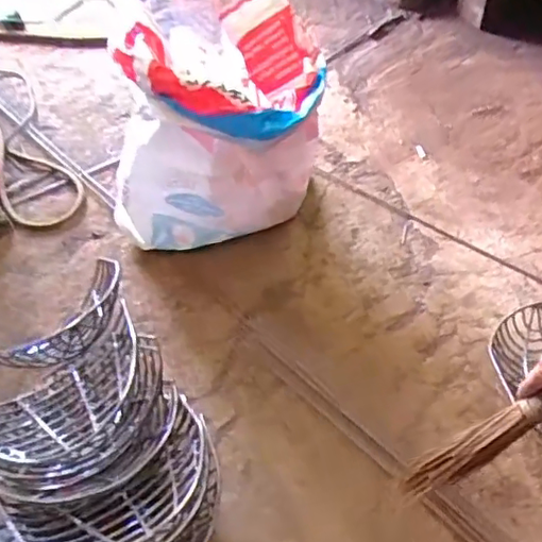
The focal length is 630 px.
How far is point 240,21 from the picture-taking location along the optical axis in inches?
42.50

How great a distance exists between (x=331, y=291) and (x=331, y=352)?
0.445ft

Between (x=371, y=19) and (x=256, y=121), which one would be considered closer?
(x=256, y=121)

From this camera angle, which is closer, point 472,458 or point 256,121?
point 472,458

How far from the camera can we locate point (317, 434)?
101.5 cm

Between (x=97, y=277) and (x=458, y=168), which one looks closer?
(x=97, y=277)

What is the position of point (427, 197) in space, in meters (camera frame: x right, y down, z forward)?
(0.331, -0.156, 1.331)

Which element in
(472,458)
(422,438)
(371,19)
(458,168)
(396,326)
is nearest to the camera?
(472,458)

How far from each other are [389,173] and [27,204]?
29.50 inches

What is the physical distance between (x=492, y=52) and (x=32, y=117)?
1.09 metres

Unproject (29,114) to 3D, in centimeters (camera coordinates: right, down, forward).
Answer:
(-52.1, -33.7, 141.5)

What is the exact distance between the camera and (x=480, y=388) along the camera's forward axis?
3.445ft

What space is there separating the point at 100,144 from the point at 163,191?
352 millimetres

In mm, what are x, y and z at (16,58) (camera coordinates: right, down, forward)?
(-586, -488, 1521)

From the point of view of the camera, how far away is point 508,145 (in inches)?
54.57

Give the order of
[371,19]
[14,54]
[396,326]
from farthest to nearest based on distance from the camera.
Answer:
[371,19] → [14,54] → [396,326]

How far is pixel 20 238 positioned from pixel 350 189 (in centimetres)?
66.2

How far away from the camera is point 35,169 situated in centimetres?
134.2

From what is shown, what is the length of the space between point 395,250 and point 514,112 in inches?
19.00

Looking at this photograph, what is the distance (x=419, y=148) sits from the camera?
140.6 cm

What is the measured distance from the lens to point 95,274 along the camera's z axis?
1210 mm

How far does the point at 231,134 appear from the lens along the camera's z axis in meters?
0.96

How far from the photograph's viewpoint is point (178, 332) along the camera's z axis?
1152mm
